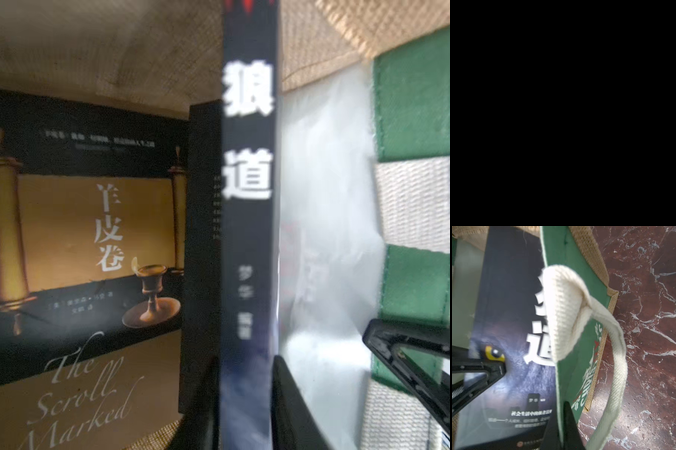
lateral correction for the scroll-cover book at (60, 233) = left
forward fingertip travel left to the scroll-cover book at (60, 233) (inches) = 2.0
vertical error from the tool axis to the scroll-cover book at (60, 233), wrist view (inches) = up: 1.0
